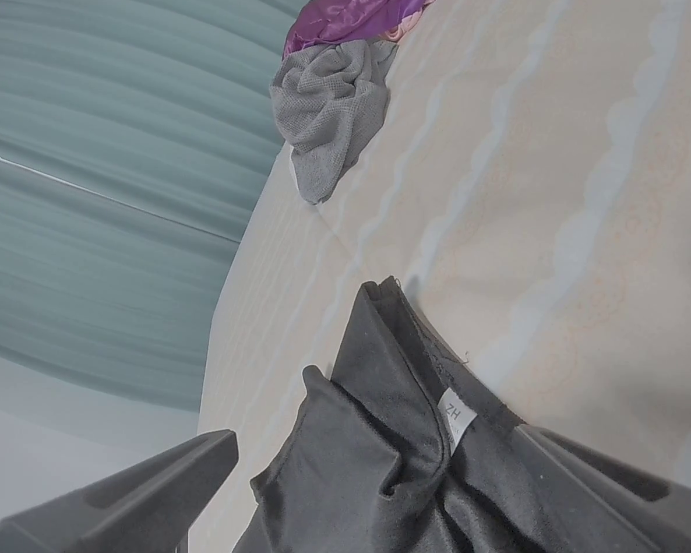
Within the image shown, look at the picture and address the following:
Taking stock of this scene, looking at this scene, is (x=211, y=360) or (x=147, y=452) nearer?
(x=211, y=360)

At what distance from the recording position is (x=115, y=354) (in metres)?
1.862

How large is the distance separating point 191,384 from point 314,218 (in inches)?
92.37

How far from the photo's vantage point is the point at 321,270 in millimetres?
303

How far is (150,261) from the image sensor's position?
161.1 cm

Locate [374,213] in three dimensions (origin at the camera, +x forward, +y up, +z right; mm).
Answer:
(241, 51, 23)

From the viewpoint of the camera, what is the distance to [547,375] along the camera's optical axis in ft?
0.293

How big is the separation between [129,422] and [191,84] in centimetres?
235.0

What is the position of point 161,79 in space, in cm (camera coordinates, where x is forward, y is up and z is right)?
(115.6, 92.1, -87.4)

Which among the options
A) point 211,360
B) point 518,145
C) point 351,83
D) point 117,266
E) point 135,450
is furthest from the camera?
point 135,450

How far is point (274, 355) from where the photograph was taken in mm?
362

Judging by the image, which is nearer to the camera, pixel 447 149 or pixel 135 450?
pixel 447 149

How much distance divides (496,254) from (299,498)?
19.8 centimetres

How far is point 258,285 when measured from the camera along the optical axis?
0.589 metres

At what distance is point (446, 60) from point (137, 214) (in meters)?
1.743

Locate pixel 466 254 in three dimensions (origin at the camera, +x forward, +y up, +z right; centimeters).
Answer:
(14.2, 1.1, 5.9)

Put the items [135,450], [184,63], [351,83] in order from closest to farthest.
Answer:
[351,83]
[184,63]
[135,450]

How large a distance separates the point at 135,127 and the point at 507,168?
1.703 meters

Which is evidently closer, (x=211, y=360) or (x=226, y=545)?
(x=226, y=545)

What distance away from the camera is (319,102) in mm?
306

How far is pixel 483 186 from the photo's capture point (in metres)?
0.144

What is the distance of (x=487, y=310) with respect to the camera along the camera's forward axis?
0.400ft

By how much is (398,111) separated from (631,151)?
0.225 m
